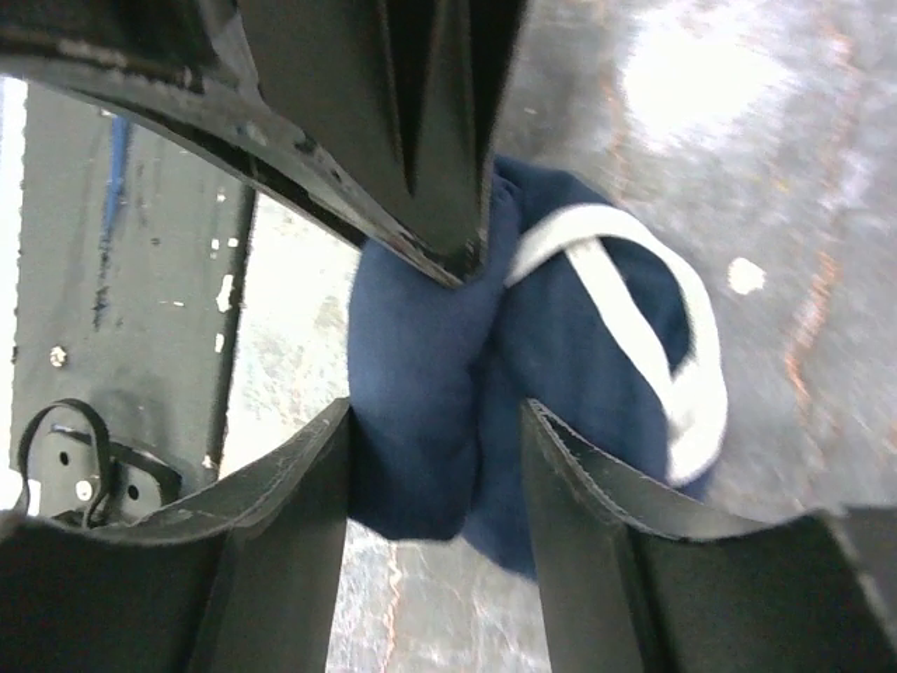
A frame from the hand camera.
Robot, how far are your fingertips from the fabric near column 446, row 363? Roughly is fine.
2cm.

